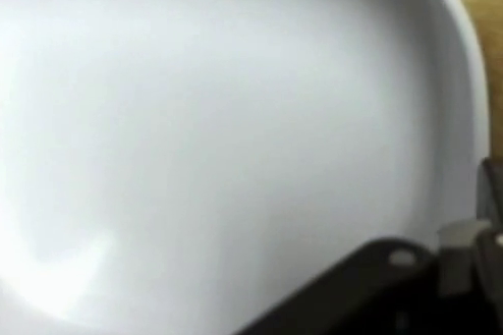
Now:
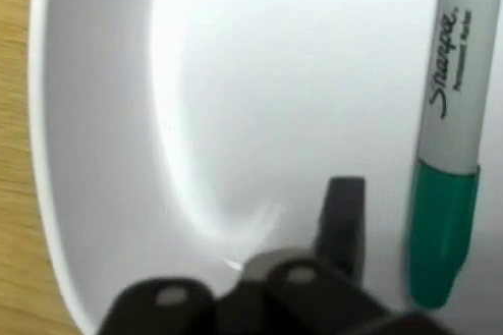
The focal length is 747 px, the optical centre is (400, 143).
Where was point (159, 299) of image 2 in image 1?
on the gripper
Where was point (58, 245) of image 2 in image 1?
out of view
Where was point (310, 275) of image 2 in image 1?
on the gripper
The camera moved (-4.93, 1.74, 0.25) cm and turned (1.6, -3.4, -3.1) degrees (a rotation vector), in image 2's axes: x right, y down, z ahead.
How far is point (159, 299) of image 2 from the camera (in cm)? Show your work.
Match in image 1: it moves with the camera, so can't triangulate
Depth ≈ 10.7 cm
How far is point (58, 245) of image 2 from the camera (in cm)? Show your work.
Match in image 1: out of view, so can't triangulate
Depth ≈ 20.1 cm
